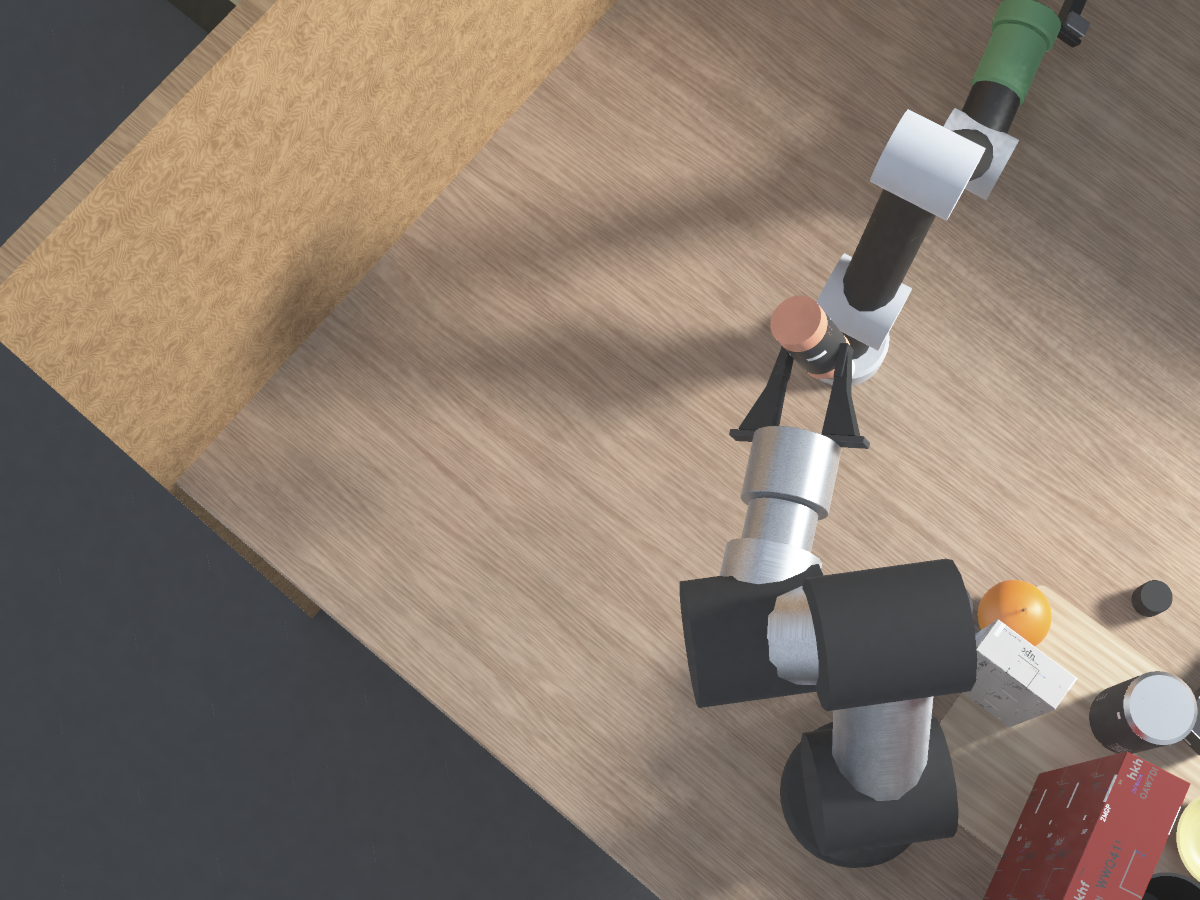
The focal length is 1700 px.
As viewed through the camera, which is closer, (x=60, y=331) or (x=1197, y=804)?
(x=60, y=331)

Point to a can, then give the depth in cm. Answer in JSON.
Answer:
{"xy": [1143, 713], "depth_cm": 151.8}

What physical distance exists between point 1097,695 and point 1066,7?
0.70 m

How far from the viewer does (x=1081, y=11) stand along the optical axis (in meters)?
1.75

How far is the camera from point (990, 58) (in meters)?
1.71

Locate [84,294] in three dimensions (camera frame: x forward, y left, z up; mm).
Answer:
(1292, 392, 118)

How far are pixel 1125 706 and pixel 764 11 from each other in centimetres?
82.1

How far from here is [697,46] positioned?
1.82 metres

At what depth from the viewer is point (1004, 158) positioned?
1.67 meters

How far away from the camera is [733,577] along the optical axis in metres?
1.38

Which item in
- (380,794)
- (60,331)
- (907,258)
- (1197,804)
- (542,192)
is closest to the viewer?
(60,331)

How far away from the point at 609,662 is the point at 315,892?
0.97 m

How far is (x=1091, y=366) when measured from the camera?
172.8 cm

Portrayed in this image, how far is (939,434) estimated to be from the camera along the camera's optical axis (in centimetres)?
171.1

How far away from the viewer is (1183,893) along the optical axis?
5.053 ft

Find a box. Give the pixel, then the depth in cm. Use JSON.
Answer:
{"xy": [1015, 677], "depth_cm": 147.3}

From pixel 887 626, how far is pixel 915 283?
57.7 centimetres

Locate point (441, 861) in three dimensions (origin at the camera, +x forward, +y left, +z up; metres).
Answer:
(2.439, 0.228, -0.591)

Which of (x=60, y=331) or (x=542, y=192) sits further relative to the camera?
(x=542, y=192)
